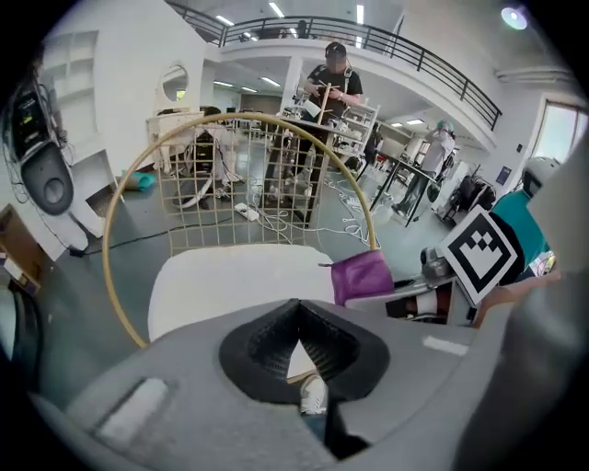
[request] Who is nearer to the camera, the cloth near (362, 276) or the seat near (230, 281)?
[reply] the cloth
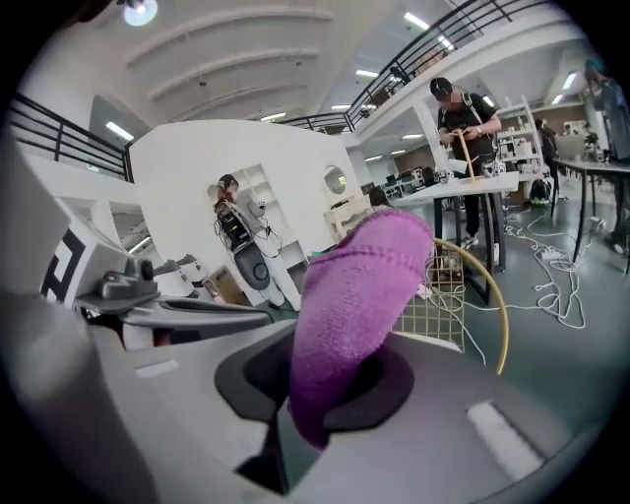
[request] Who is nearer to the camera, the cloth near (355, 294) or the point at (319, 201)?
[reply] the cloth near (355, 294)
